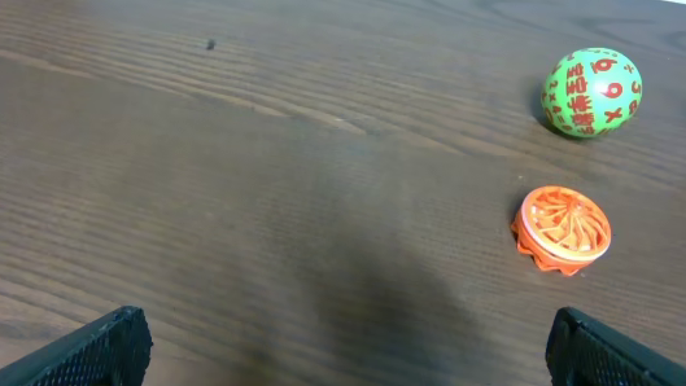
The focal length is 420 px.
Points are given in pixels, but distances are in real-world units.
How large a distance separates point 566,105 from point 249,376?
27.5cm

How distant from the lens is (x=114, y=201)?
0.256 metres

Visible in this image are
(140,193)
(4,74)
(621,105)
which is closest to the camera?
(140,193)

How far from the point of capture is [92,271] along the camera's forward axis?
0.227 m

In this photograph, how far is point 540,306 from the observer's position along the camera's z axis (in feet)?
0.780

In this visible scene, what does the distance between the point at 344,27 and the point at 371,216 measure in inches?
8.90

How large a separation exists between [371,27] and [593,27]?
0.250 meters

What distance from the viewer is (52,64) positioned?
0.333 meters

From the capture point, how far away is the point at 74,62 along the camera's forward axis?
1.106 feet

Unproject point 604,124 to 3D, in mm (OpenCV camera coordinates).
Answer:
(187, -49, 298)

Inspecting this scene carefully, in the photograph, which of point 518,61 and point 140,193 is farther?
point 518,61

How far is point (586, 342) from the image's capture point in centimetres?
8.1

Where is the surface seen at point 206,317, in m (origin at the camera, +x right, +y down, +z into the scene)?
(-0.070, 0.064, 0.216)

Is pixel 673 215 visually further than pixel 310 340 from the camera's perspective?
Yes

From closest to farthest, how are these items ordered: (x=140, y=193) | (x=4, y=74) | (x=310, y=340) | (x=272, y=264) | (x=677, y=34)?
(x=310, y=340) → (x=272, y=264) → (x=140, y=193) → (x=4, y=74) → (x=677, y=34)

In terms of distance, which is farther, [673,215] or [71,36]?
[71,36]

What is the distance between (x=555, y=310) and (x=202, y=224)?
0.686ft

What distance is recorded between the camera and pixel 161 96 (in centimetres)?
32.0

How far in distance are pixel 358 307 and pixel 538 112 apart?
23.6 cm

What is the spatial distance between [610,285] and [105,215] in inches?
11.92

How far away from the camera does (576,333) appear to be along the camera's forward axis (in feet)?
0.277

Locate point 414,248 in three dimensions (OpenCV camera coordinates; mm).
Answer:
(43, 33, 255)

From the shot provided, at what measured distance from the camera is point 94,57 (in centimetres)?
34.4
